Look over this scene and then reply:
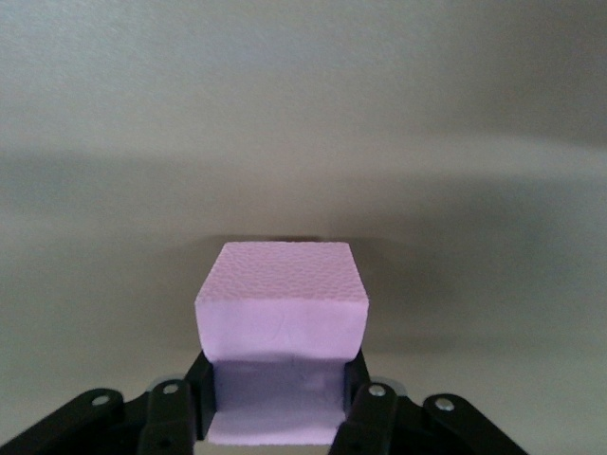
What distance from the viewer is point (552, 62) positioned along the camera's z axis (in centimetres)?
18.6

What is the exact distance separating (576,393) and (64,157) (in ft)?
1.193

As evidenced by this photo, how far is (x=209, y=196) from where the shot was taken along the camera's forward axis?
0.657 ft

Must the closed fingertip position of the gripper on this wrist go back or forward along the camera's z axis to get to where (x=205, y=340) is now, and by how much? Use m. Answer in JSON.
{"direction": "back", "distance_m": 0.039}

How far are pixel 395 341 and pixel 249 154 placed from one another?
0.149 metres

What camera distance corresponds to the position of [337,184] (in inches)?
7.94

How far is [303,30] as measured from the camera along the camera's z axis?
176 mm

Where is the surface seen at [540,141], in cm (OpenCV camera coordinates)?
(12.8, -4.9, 20.0)

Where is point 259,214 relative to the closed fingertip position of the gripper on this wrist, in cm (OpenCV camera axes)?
(-1.6, -7.2, 4.1)

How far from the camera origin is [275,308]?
0.121 m

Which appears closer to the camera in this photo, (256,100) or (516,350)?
(256,100)

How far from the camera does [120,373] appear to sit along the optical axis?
235mm

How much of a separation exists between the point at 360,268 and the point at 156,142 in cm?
13.3

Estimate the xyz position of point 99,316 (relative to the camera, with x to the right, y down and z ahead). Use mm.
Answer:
(-125, 51, 220)

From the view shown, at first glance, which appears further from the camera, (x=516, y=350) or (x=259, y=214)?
(x=516, y=350)

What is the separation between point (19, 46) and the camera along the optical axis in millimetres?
172

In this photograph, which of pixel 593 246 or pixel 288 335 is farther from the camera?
pixel 593 246

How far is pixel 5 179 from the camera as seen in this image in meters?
0.192

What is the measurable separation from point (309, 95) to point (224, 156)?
0.054m

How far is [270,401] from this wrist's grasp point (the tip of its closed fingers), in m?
0.032

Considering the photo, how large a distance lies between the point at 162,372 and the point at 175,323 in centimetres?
3.9

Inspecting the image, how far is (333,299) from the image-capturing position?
12.2cm

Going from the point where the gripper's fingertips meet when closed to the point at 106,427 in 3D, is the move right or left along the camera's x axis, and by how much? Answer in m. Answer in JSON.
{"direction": "left", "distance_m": 0.046}

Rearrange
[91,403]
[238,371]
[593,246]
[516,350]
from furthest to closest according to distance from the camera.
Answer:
[516,350], [593,246], [238,371], [91,403]

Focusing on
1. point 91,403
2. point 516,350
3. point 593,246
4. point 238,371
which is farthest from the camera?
point 516,350

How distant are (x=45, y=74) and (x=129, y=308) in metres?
0.131

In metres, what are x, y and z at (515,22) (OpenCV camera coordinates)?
(0.103, -0.103, 0.179)
